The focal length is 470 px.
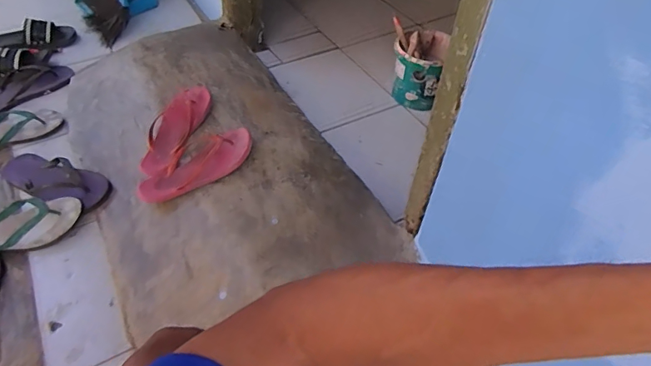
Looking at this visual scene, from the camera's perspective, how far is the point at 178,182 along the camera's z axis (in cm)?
95.4

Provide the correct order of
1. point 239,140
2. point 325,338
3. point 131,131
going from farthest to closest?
point 131,131 → point 239,140 → point 325,338

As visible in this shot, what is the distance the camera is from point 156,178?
0.95 metres

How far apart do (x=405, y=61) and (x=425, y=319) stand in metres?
1.03

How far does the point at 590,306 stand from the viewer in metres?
0.22

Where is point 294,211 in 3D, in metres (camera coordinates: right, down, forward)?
(-0.061, 0.053, 0.901)

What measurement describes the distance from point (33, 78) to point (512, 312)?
140.0 centimetres

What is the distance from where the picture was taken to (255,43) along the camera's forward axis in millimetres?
1415

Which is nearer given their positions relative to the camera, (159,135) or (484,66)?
(484,66)

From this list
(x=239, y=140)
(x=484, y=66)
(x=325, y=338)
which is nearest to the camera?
(x=325, y=338)

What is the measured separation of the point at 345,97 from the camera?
1.32 meters

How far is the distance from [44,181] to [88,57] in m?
0.55

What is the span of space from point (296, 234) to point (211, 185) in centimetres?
21.9

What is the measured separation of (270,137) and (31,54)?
2.620ft

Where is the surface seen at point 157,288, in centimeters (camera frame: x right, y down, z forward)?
(-30.5, 18.8, 85.6)

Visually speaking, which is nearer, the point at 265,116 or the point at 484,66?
the point at 484,66

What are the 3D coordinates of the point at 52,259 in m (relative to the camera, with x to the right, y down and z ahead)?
(-0.542, 0.151, 0.924)

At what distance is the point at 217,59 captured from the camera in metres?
1.21

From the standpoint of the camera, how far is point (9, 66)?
125.0 centimetres

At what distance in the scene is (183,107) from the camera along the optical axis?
40.81 inches

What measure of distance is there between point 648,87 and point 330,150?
651mm

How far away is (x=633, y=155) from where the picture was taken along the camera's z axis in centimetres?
45.4
